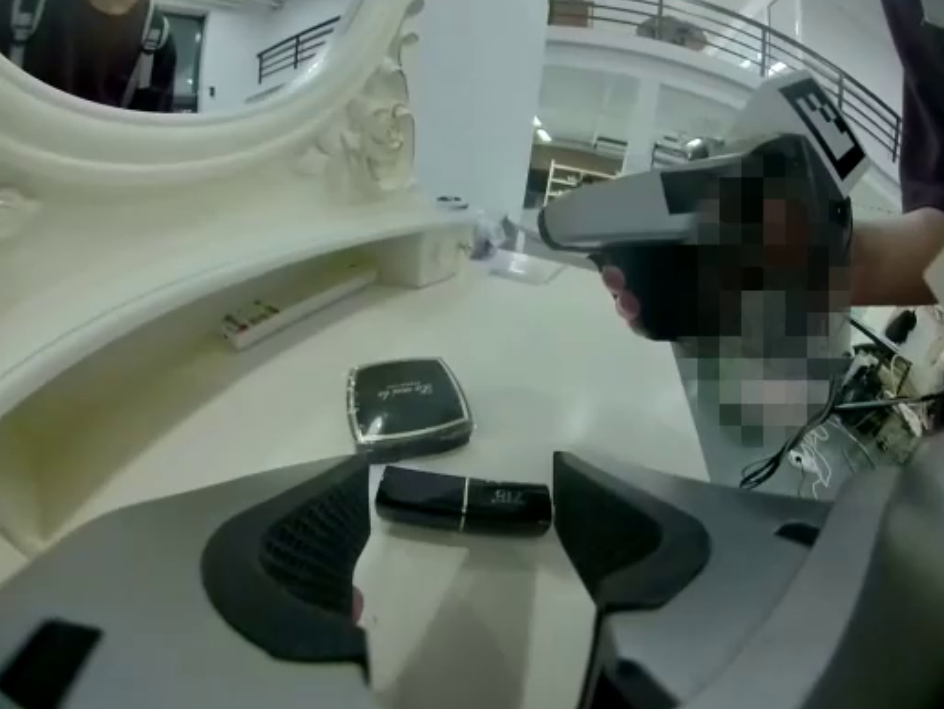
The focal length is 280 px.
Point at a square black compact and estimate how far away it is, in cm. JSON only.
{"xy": [408, 406], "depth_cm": 14.7}
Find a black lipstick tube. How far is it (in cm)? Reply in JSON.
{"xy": [470, 501], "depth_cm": 10.4}
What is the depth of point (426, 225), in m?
0.286
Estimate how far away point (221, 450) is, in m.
0.119
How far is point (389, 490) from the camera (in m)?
0.107
